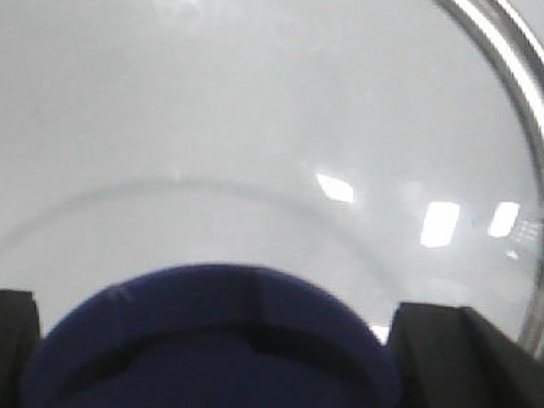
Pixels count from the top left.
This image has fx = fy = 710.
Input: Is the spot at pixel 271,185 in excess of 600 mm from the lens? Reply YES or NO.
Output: NO
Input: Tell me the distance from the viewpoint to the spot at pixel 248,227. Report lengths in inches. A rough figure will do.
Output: Approximately 9 in.
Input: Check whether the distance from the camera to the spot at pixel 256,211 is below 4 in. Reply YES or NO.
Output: NO
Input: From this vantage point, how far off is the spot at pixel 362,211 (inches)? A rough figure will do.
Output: Somewhere near 10 in.
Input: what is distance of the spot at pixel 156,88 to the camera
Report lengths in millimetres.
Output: Close to 228 mm.
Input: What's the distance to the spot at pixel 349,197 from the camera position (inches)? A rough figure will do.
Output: 9 in, roughly.
